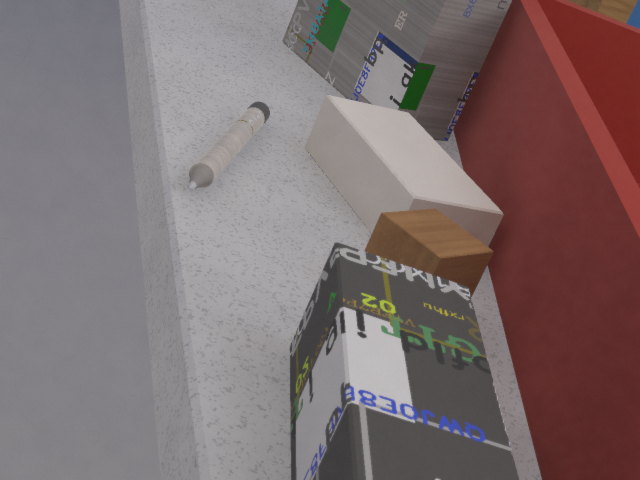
Input: which one is more distant the point at <75, 318> or the pen @ <228, 146>
Output: The point at <75, 318> is the more distant one.
Input: How far is the pen @ <228, 146> from the point at <406, 277>?
Output: Just about 5.7 inches.
Input: distance camera the point at <567, 100>
Output: That's 20.6 inches.
Input: Which is more close to camera, the point at <205, 125> or the point at <507, 378>?
Output: The point at <507, 378> is closer to the camera.
Input: The point at <567, 100> and the box @ <394, 167>: distance?
Output: Straight line: 2.7 inches.
